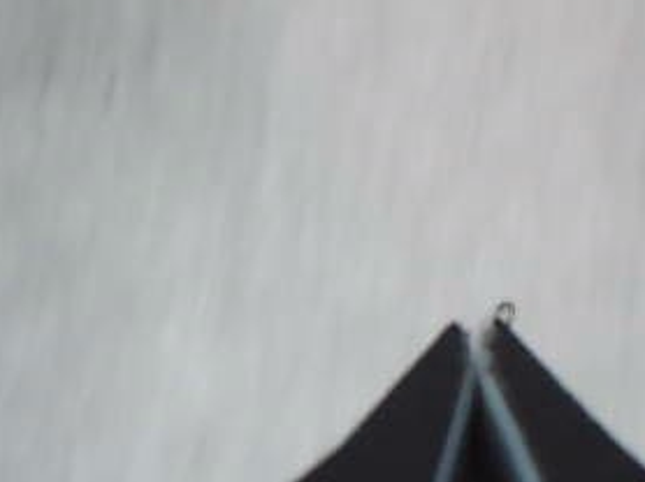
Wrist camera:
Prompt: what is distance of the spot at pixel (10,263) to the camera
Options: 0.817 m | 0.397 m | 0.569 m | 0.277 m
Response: 0.397 m

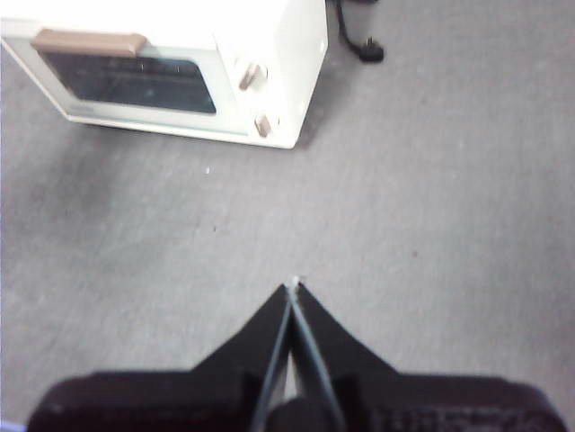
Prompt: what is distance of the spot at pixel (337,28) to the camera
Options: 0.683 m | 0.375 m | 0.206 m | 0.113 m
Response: 0.683 m

